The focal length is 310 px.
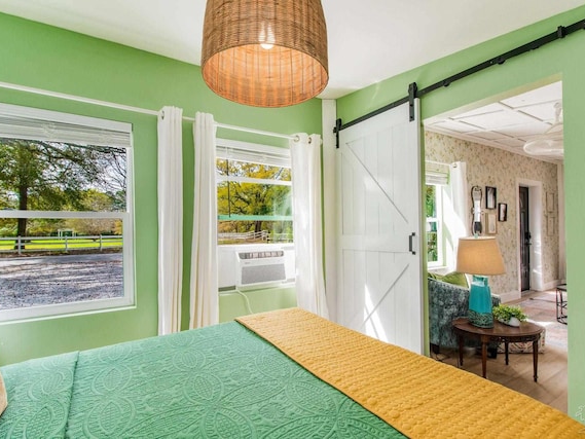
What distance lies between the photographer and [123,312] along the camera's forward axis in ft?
7.60

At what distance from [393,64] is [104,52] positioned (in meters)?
2.18

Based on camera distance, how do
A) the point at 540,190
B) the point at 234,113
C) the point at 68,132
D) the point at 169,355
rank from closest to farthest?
the point at 169,355
the point at 68,132
the point at 234,113
the point at 540,190

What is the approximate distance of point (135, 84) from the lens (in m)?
2.40

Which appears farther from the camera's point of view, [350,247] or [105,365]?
[350,247]

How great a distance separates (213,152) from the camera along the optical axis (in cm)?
253

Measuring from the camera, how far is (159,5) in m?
1.90

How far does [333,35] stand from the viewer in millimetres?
2145

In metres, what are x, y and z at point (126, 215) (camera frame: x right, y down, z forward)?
(-1.23, -0.03, 2.37)

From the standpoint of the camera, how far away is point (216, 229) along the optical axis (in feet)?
8.29

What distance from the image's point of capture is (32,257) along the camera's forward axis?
212cm

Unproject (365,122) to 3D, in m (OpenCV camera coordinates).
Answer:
(0.69, -0.91, 2.90)

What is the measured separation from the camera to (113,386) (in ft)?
3.56

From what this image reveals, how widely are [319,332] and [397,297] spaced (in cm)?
129

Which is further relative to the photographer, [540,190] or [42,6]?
[540,190]

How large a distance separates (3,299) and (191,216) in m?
1.26

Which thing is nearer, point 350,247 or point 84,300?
point 84,300

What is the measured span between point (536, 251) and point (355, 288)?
452cm

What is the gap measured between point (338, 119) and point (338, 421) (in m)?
2.89

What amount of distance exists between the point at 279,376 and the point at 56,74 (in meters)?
2.41

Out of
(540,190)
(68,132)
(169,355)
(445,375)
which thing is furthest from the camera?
(540,190)

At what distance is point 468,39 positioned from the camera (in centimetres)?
208

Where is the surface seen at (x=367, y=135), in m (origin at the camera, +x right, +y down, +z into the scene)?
(0.70, -0.78, 2.87)
